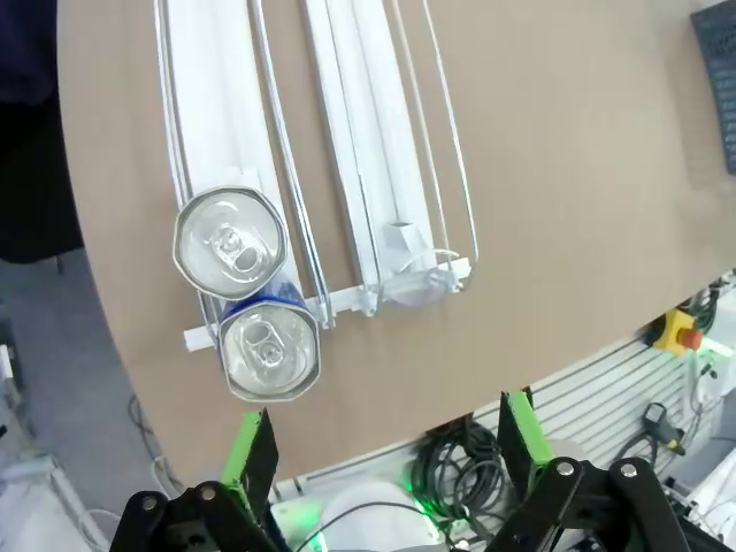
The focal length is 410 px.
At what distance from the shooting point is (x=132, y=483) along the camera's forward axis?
1175mm

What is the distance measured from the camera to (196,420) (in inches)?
12.62

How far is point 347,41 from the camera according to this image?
0.973 ft

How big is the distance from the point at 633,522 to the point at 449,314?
0.978ft

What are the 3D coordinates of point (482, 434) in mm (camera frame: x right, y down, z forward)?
(152, 196, 558)

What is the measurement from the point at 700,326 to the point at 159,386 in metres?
0.922

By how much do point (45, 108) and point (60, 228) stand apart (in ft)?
0.868

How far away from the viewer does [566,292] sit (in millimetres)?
405

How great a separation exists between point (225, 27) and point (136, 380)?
29.6cm

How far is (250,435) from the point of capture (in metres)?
0.122

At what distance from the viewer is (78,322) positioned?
1056 mm

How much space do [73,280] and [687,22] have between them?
159.4cm

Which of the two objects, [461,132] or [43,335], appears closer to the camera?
[461,132]

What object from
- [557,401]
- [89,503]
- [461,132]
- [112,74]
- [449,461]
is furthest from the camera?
[89,503]

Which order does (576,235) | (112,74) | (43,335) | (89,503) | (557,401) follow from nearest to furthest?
(112,74) → (576,235) → (557,401) → (43,335) → (89,503)

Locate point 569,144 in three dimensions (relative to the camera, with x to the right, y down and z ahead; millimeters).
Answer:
(200, -157, 377)

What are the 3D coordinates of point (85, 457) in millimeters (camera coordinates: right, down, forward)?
(-1001, 553, 1113)

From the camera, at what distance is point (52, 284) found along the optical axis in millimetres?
1012

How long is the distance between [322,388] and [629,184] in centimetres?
40.4

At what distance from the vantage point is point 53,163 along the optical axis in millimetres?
636

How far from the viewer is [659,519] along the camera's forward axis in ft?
0.225

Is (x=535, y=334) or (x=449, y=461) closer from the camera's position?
(x=535, y=334)

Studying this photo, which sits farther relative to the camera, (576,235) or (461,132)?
(576,235)
